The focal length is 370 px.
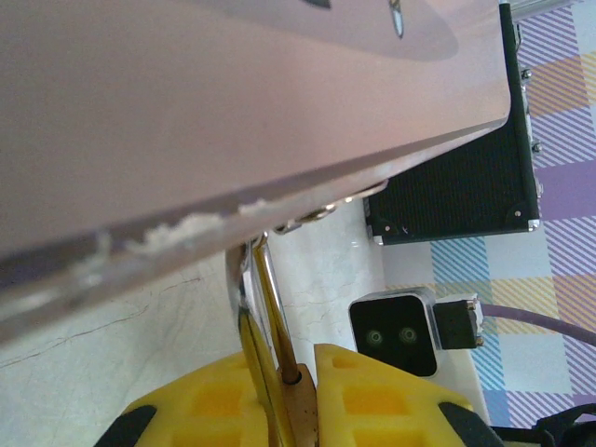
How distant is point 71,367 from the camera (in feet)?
0.384

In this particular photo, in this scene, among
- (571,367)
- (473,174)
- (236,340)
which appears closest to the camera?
(236,340)

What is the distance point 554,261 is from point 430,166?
0.282 m

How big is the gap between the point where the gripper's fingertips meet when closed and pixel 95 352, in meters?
0.077

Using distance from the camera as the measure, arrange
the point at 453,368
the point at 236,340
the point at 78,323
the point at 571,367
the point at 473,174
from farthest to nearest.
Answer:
1. the point at 571,367
2. the point at 473,174
3. the point at 236,340
4. the point at 453,368
5. the point at 78,323

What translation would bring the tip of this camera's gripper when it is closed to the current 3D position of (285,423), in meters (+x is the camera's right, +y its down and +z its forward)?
(-0.002, 0.003, -0.023)

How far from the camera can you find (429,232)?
48.8cm

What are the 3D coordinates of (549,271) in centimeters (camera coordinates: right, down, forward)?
(40.8, 7.4, 57.3)

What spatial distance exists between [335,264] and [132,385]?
0.267 metres

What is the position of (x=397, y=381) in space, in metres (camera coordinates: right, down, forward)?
(0.020, 0.030, 0.070)

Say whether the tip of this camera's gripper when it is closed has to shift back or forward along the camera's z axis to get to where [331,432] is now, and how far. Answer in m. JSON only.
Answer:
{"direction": "back", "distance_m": 0.036}

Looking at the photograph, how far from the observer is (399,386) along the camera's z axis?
0.225 ft

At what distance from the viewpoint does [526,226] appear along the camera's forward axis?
1.449ft

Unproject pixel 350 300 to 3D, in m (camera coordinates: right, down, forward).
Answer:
(0.065, 0.086, 0.414)

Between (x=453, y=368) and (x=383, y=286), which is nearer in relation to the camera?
(x=453, y=368)

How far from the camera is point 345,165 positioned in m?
0.068

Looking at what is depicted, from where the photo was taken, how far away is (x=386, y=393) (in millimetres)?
69

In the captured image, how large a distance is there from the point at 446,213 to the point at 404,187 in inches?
2.54

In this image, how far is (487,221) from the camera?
0.457m

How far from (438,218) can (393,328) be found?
332 millimetres

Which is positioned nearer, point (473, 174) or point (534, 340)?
point (473, 174)

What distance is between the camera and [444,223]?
479 mm

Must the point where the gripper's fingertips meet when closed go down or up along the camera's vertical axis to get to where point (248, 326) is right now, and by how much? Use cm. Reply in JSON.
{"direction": "up", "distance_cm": 1.6}

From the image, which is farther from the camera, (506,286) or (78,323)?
(506,286)

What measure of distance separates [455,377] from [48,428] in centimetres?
16.7

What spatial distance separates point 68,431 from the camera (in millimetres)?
114

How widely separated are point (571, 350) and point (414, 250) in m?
0.272
